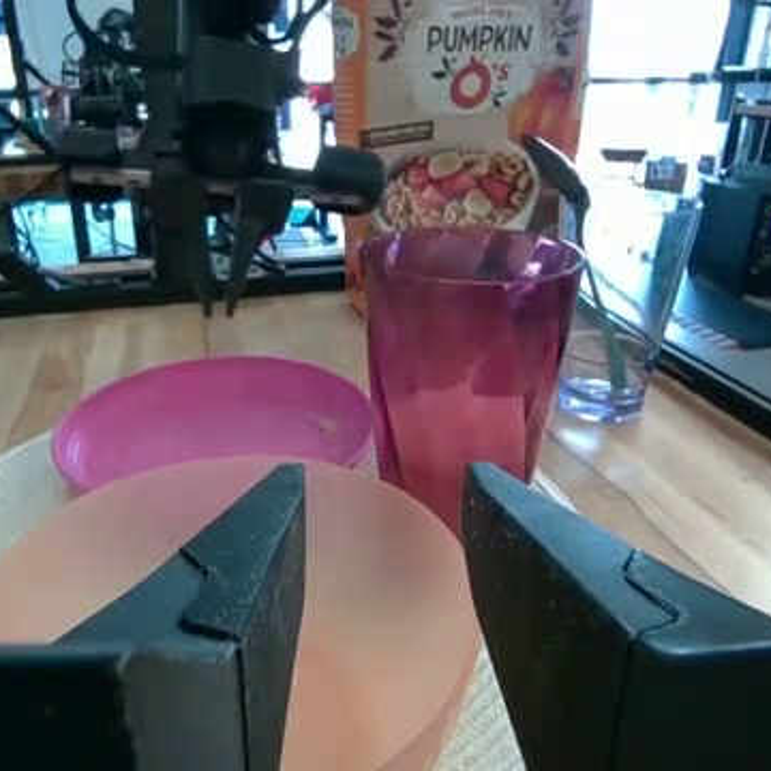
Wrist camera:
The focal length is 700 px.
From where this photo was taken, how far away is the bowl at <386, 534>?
approx. 0.279 m
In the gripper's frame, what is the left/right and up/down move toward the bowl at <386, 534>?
0.010 m to the right, then 0.099 m down
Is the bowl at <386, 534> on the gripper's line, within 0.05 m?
no
